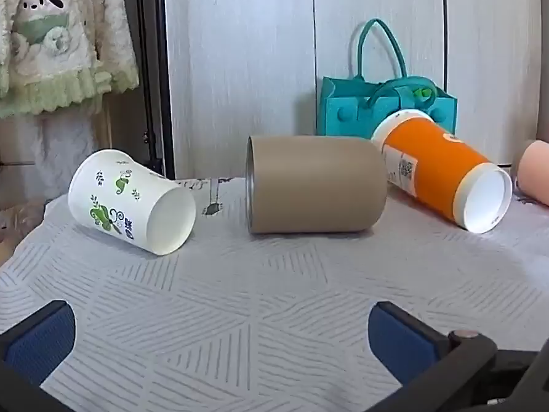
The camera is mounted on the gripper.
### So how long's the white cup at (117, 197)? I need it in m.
0.099 m

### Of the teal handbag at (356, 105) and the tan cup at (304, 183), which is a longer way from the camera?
the teal handbag

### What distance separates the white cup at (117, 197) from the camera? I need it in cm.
32.6 cm

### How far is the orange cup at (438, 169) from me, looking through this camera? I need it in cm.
36.0 cm

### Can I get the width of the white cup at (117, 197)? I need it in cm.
5.5 cm

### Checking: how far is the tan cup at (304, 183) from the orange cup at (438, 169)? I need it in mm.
131 mm

